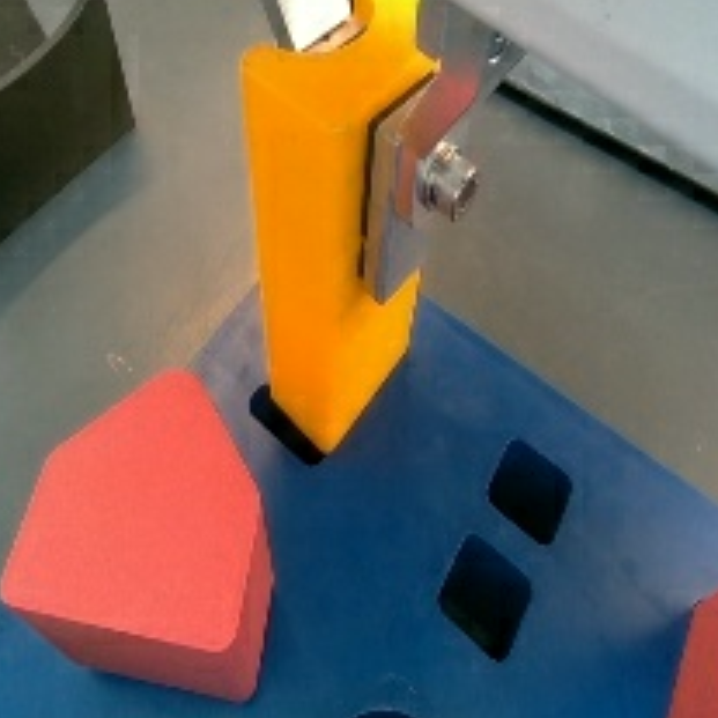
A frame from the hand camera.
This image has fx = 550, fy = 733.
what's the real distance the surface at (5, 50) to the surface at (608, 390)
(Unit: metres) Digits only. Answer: 0.388
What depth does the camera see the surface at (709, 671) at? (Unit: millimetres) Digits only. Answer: 147
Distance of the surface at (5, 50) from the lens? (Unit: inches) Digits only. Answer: 13.0
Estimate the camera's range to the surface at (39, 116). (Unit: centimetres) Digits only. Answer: 27.8
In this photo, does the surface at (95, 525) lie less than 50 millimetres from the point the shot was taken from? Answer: Nope
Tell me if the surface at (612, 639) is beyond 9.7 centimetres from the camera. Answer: Yep
